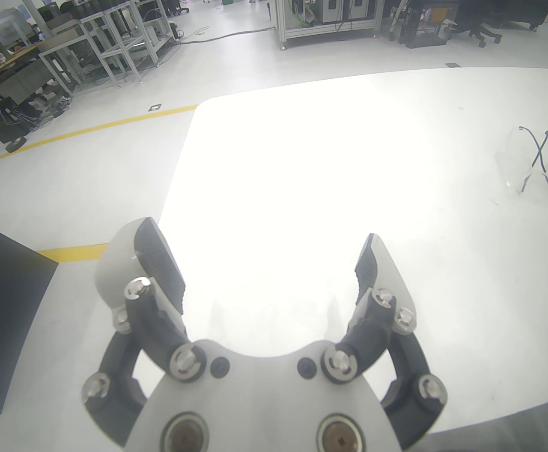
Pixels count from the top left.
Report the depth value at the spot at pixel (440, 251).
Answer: Approximately 20.9 centimetres
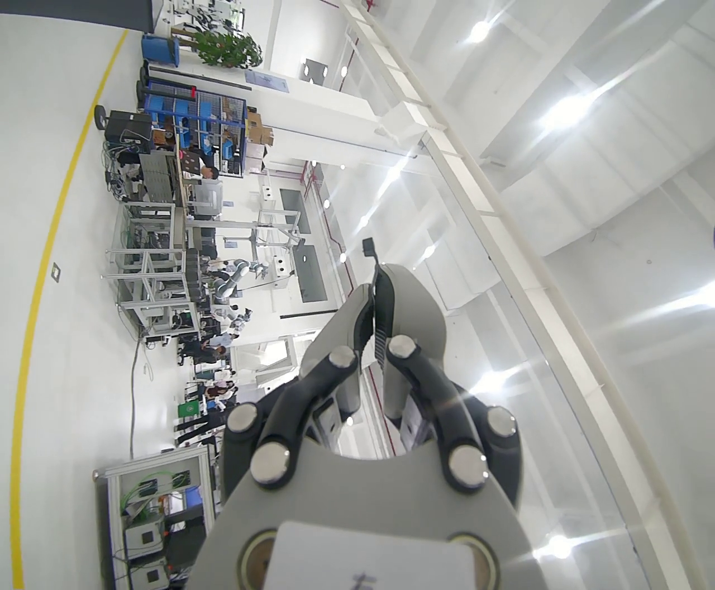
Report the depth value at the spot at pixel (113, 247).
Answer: Approximately 294.5 centimetres
